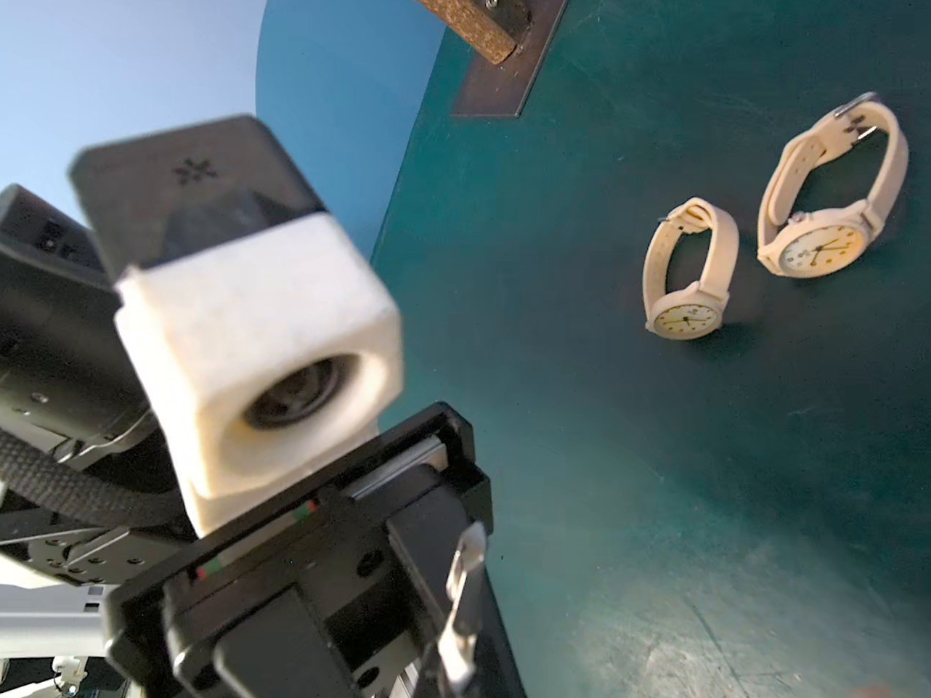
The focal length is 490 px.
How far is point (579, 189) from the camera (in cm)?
35.9
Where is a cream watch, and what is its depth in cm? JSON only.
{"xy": [810, 245], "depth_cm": 20.2}
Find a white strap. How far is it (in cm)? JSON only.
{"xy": [858, 118], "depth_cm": 20.9}
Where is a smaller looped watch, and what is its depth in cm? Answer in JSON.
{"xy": [684, 314], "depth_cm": 23.9}
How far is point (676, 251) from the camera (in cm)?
27.9
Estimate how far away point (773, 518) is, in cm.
20.8
